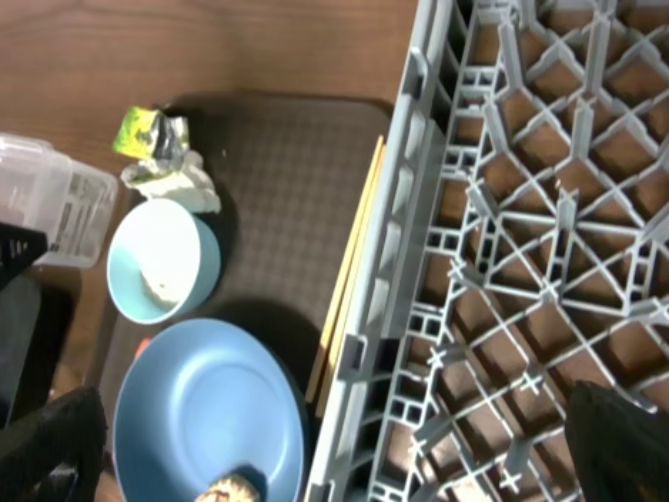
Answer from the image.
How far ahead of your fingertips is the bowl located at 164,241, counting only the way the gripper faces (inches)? 14.3 inches
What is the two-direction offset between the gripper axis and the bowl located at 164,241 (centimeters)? 18.1 centimeters to the left and 11.3 centimeters down
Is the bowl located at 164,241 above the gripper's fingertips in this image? yes
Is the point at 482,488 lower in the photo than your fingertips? yes
